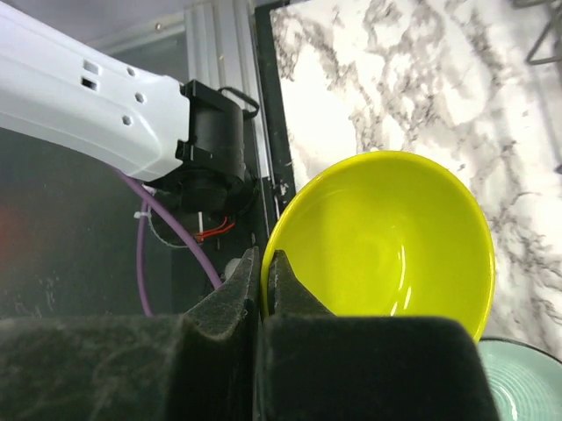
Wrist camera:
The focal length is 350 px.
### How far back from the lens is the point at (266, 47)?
approximately 43.4 cm

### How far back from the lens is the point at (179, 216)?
approximately 39.4 cm

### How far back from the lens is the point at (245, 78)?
approximately 42.9 cm

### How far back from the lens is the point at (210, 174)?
approximately 25.4 cm

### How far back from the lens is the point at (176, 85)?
approximately 23.6 cm

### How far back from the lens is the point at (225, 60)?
approximately 44.4 cm

